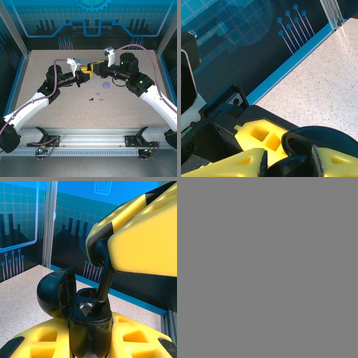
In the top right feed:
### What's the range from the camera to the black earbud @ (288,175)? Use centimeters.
Roughly 9.1 cm.

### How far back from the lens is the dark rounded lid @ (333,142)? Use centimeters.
Estimated at 11.2 cm.

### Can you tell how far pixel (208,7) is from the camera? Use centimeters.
Roughly 67.5 cm from the viewpoint.

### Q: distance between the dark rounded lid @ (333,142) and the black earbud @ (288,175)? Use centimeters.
My estimate is 3.1 cm.

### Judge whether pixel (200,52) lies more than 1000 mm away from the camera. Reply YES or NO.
NO.

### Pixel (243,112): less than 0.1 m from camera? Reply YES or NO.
NO.

